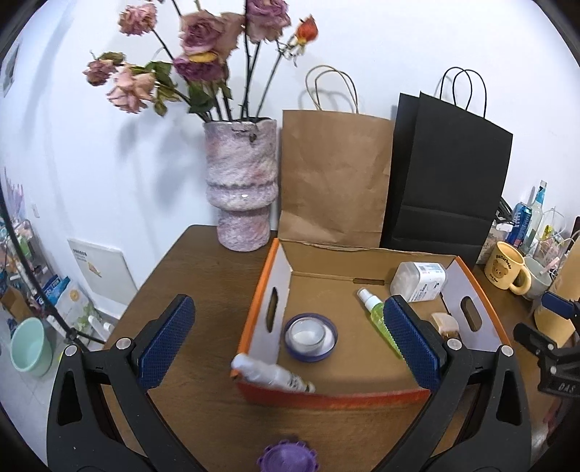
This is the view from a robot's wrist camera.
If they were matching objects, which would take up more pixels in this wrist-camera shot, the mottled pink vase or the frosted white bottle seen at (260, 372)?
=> The frosted white bottle
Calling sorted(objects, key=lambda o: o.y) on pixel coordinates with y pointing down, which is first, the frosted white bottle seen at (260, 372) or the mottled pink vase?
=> The mottled pink vase
